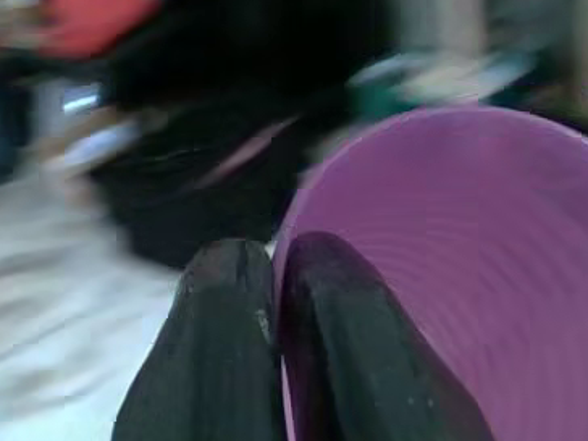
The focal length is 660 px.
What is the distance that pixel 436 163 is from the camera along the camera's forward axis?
4.82 inches

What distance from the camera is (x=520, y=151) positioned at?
0.400 ft

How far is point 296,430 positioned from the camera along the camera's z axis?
2.81 inches

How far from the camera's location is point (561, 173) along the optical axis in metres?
0.123

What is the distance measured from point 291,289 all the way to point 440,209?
0.055 meters

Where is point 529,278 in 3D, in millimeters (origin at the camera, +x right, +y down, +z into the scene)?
(45, 11, 131)

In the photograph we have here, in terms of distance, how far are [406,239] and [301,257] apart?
0.050 meters

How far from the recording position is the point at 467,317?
13.5 centimetres

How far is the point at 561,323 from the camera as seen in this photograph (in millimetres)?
129

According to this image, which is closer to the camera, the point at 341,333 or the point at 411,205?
the point at 341,333

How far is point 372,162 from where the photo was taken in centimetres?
11.8

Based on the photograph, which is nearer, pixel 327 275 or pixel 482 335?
pixel 327 275

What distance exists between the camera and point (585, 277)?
0.127m

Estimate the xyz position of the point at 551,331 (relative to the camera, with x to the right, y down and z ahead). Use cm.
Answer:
(4.8, 2.1, 12.9)

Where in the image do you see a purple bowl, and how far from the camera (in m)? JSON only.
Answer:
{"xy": [511, 346], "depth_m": 0.132}

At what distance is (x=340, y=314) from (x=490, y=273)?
0.231 feet

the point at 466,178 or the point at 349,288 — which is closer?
the point at 349,288
